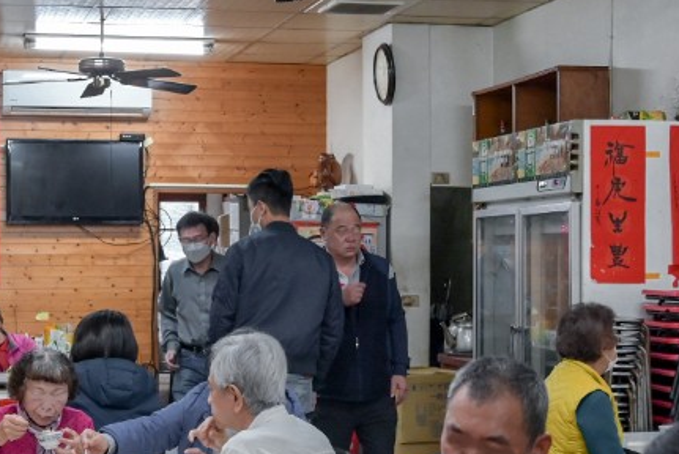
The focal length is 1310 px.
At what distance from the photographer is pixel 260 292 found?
5885 millimetres

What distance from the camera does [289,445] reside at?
327 centimetres

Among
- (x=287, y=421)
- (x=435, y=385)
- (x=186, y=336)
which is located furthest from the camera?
(x=435, y=385)

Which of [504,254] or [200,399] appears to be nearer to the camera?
[200,399]

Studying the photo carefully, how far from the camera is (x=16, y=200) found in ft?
36.9

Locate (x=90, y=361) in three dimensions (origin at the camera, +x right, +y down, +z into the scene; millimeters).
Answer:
(-1022, 552, 5308)

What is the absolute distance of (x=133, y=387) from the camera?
5.28 m

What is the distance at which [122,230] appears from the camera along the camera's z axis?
38.2ft

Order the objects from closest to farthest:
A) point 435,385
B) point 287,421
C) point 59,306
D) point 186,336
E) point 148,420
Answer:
point 287,421
point 148,420
point 186,336
point 435,385
point 59,306

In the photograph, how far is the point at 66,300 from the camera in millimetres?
11452

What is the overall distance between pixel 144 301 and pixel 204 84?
6.64 ft

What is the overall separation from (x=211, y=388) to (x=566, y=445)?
6.87ft

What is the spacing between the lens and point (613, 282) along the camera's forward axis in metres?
7.18

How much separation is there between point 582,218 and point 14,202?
573 centimetres

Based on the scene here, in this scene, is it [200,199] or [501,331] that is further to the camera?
[200,199]

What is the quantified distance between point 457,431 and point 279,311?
3.35m

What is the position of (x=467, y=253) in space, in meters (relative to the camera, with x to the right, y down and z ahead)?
(0.97, 0.20, 10.11)

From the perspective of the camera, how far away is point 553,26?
916 cm

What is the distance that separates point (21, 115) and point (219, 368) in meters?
8.37

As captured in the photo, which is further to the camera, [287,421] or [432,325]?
[432,325]

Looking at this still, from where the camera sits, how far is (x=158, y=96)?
11.7 m

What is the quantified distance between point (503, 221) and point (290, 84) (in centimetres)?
395

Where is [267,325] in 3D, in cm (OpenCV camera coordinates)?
(-33, 44, 586)
